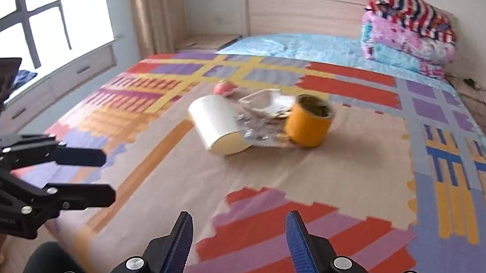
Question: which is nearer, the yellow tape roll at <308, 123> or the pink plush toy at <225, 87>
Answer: Pretty sure it's the yellow tape roll.

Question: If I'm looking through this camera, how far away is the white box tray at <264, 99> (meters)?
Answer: I'd estimate 0.303 meters.

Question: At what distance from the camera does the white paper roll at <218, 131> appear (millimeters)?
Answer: Estimated at 237 millimeters.

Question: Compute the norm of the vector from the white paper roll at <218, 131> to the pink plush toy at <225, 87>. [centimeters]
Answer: Roughly 11.9 centimeters in a straight line.

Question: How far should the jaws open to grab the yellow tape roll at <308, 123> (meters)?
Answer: Looks like 0.043 meters.

